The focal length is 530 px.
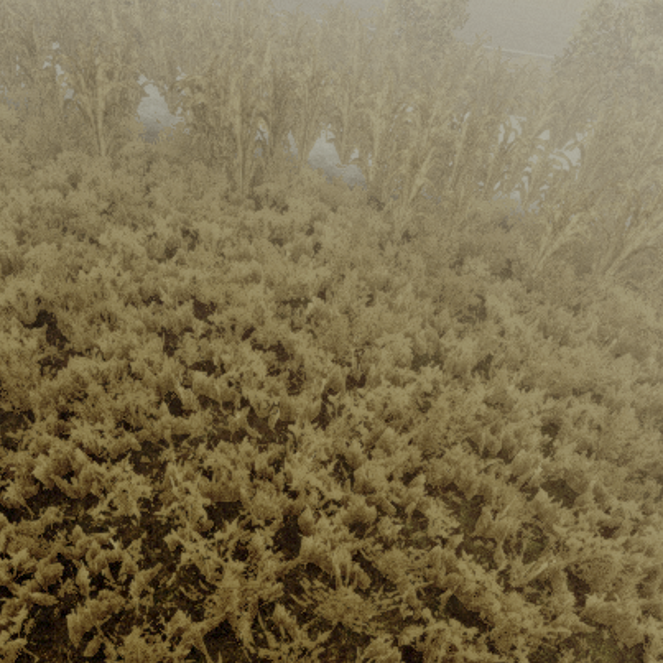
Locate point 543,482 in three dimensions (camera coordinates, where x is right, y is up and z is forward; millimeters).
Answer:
(2195, -1594, 5713)

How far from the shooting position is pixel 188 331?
648 cm

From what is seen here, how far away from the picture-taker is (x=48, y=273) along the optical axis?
6.14 metres

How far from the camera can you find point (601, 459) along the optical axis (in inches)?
216

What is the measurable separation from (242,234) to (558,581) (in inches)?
237

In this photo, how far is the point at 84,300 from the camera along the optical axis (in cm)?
582

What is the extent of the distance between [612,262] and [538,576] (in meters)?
4.84

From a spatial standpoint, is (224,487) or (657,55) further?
(657,55)

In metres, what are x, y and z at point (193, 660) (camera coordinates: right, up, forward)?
(-1.01, -2.39, 3.68)

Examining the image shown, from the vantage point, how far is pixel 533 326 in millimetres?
7057

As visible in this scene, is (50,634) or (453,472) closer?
(50,634)

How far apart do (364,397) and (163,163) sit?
5255 mm

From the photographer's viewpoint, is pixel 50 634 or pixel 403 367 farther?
pixel 403 367

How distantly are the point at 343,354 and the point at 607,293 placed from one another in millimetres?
3929

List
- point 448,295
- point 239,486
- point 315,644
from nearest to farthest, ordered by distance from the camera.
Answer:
point 315,644, point 239,486, point 448,295

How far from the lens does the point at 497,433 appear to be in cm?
596

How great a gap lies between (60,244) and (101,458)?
12.1 feet

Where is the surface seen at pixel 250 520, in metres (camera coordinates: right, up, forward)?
(-0.76, -1.77, 4.82)

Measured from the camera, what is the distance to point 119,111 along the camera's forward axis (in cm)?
900

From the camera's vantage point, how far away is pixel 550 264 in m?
7.51

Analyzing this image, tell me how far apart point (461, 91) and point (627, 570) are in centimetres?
881

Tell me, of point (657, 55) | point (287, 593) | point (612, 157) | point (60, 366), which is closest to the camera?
point (287, 593)

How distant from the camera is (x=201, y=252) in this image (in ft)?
22.2
